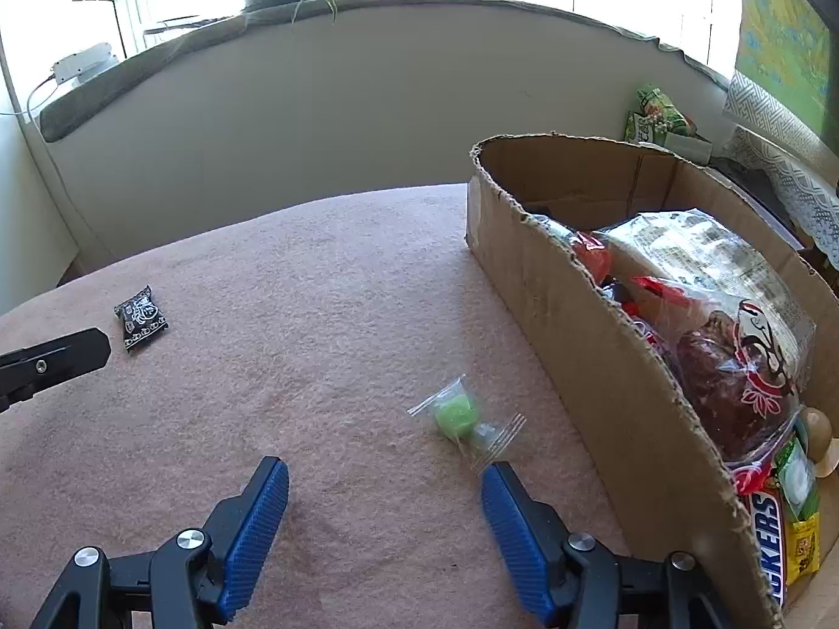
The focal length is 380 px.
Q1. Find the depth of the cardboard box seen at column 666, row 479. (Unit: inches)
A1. 2.7 in

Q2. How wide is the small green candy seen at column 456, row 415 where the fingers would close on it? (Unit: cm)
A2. 1.4 cm

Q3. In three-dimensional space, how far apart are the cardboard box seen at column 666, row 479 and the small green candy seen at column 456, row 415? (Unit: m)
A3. 0.071 m

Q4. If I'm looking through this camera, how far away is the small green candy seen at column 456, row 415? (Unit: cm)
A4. 12.3 cm

